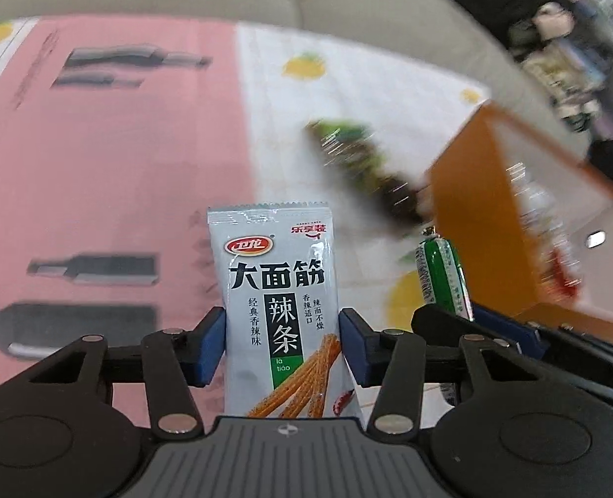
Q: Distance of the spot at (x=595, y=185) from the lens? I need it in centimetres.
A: Maybe 37.1 centimeters.
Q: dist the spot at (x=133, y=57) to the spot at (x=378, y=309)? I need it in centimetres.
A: roughly 37.6 centimeters
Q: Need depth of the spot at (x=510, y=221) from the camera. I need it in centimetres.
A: Looks like 25.3 centimeters.
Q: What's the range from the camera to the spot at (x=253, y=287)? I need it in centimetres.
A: Approximately 14.8 centimeters.
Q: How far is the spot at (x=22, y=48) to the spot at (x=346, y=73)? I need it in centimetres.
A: approx 44.0 centimeters
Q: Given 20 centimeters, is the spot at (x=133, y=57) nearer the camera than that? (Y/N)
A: N
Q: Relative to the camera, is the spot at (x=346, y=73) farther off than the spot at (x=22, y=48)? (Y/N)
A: Y
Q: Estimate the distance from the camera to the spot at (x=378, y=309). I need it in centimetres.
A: The depth is 29.4 centimeters.
